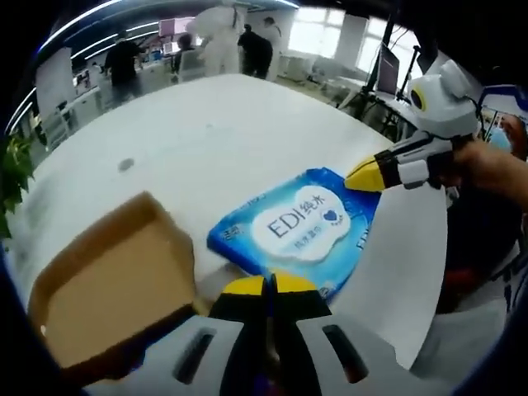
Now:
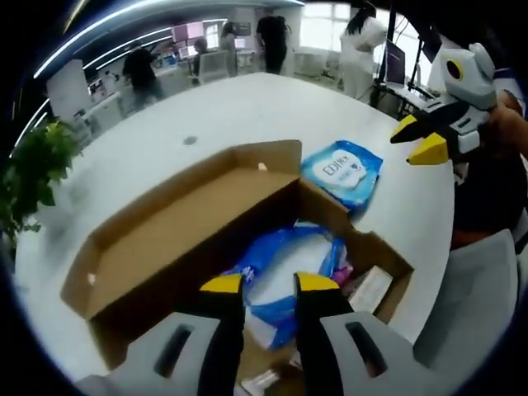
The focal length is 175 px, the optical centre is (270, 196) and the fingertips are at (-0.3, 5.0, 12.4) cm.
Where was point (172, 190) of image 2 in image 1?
[90, 243]
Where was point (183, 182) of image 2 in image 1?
[100, 235]
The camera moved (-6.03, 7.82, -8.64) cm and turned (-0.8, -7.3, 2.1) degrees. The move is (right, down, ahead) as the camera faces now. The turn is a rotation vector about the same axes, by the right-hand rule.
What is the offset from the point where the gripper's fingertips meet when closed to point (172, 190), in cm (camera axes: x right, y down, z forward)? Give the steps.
In image 1: (90, 243)
Lens distortion: too large to triangulate
Depth by eye ≈ 24.1 cm
Right of the camera ≈ -15.3 cm
Down from the camera ≈ -1.0 cm
From the fingertips = (right, down, depth) - fingertips = (-15.3, -1.0, 24.1) - (-0.3, 5.0, 12.4) = (-15.0, -6.0, 11.7) cm
Between the fingers? no
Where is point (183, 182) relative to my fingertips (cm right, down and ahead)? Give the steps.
In image 1: (100, 235)
Lens distortion: too large to triangulate
Depth by eye ≈ 25.0 cm
Right of the camera ≈ -13.6 cm
Down from the camera ≈ -2.2 cm
From the fingertips = (right, down, depth) - fingertips = (-13.6, -2.2, 25.0) - (-0.3, 5.0, 12.4) = (-13.3, -7.2, 12.6) cm
Between the fingers? no
